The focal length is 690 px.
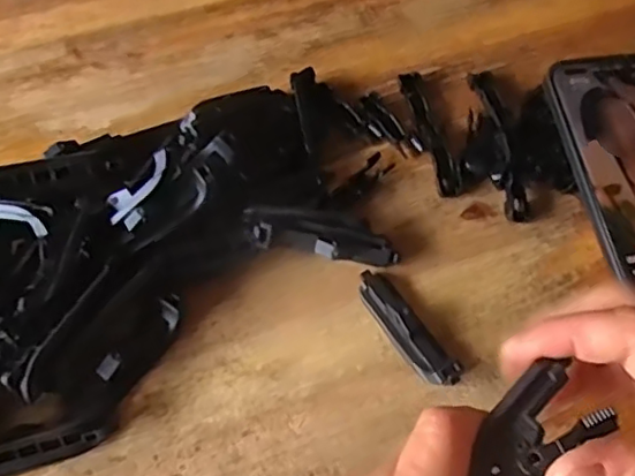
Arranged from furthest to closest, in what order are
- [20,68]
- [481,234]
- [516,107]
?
[20,68], [516,107], [481,234]

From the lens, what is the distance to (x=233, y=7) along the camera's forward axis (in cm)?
50.5

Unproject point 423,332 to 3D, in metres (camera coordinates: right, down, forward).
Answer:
(0.053, 0.046, 0.339)

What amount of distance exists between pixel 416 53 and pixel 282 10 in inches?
4.08

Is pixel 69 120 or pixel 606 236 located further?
pixel 69 120

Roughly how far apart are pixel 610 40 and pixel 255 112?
26.1 centimetres

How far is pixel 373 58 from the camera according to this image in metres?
0.469

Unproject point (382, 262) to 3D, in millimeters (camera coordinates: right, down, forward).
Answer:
(34, 13, 363)

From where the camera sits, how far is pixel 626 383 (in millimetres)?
226

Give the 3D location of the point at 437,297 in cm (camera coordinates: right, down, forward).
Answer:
(6.4, 3.2, 36.2)

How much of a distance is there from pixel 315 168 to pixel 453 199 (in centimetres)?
8.2

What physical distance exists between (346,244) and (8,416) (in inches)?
6.97

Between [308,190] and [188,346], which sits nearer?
[188,346]

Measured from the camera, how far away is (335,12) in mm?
496

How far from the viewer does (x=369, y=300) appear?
0.358 meters

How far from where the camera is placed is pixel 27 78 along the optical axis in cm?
46.6

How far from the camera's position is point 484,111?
1.399 feet

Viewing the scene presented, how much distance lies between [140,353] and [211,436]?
5.3 cm

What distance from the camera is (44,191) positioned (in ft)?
1.263

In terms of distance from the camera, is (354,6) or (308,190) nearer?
(308,190)

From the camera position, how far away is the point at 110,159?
393mm

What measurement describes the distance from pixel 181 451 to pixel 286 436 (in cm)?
4.7

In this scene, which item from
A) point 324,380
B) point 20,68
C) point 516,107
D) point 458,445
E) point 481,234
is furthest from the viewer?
point 20,68
